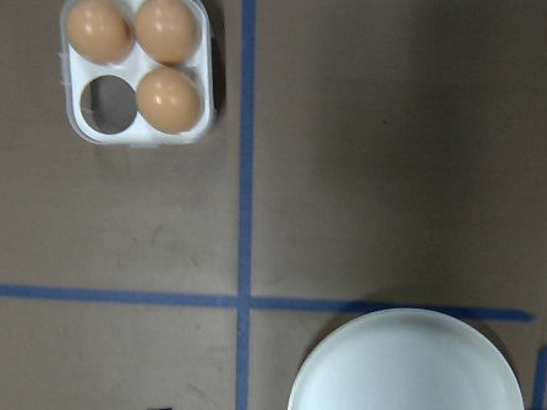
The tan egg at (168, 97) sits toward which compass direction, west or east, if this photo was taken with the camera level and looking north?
West.

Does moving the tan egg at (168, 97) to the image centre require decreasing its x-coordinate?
No.

